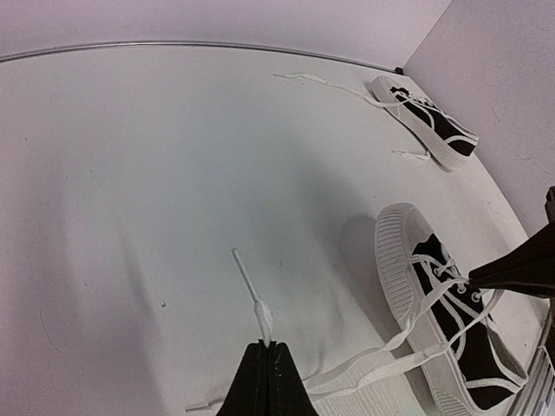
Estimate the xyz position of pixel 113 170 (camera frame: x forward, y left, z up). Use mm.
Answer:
(251, 148, 31)

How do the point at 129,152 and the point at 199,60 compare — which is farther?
the point at 199,60

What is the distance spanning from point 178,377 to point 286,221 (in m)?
0.17

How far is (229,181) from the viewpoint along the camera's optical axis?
0.29 meters

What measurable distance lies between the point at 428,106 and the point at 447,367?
0.46m

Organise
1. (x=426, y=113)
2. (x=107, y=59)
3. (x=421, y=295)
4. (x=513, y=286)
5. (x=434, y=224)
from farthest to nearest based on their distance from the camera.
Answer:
(x=426, y=113), (x=434, y=224), (x=107, y=59), (x=421, y=295), (x=513, y=286)

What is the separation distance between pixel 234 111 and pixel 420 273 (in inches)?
11.05

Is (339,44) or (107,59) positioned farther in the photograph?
(339,44)

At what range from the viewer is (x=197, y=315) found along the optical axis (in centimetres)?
21.1

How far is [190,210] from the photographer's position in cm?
25.9

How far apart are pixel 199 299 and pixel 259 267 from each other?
0.06 meters

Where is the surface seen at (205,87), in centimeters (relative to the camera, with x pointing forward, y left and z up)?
(36.8, 8.7, 15.4)

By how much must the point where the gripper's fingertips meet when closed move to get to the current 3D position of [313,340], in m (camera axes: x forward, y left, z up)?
(0.138, -0.036, -0.065)

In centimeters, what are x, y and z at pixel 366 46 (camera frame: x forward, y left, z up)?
(64.5, -24.1, 39.2)

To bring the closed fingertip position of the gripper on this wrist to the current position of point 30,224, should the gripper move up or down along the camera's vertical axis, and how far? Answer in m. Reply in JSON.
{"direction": "up", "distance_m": 0.034}

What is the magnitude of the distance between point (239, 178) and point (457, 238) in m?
0.34

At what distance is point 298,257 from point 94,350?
0.19m

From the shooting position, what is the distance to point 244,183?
0.30 m

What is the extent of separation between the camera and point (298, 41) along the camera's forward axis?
0.56 meters

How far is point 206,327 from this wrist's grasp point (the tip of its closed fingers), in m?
0.13

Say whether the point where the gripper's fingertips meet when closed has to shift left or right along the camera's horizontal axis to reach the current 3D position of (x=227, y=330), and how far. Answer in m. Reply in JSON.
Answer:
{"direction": "left", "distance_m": 0.033}

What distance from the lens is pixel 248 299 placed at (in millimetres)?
233

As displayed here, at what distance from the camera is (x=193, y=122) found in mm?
323

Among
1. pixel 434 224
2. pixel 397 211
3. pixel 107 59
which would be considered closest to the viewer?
pixel 397 211

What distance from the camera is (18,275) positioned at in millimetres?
167

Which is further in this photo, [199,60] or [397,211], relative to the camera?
[199,60]

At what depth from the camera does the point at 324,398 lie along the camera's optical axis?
0.20 meters
